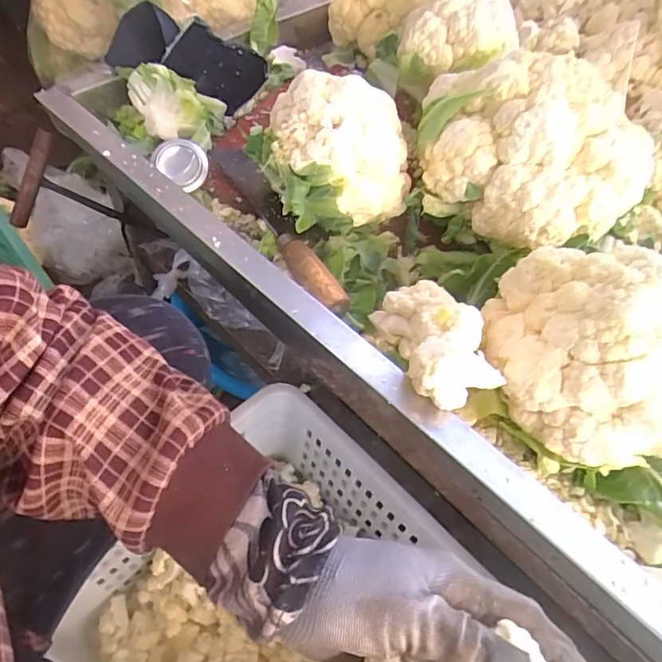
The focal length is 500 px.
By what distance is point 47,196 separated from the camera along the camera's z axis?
2.931ft

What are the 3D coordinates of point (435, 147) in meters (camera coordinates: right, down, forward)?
(0.097, -0.172, 0.473)

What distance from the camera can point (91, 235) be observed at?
93.3 cm

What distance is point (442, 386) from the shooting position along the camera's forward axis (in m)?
0.370

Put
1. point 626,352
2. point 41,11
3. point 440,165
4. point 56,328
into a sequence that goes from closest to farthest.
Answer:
point 56,328, point 626,352, point 440,165, point 41,11

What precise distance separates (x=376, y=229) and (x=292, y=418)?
0.252 meters

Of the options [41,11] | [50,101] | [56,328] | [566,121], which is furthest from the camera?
[41,11]

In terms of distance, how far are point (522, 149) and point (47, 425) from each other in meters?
0.407

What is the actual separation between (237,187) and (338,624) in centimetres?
46.4

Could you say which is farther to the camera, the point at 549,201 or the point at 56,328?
the point at 549,201

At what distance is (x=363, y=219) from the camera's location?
504 mm

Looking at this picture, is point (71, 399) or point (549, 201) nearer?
point (71, 399)

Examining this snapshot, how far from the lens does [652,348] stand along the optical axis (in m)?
0.336

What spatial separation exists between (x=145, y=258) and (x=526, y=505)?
23.88 inches

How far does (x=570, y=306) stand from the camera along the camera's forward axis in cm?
37.3

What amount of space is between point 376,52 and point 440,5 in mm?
115

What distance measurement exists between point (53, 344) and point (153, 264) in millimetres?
477

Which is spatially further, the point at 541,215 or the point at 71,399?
the point at 541,215

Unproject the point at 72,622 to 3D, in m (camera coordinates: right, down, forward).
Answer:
(-0.298, 0.335, 0.574)

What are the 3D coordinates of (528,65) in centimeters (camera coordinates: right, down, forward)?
(17.1, -23.1, 44.1)

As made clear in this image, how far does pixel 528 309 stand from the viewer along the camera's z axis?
405 millimetres

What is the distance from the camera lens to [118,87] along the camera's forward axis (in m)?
0.617

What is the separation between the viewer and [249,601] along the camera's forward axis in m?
0.238
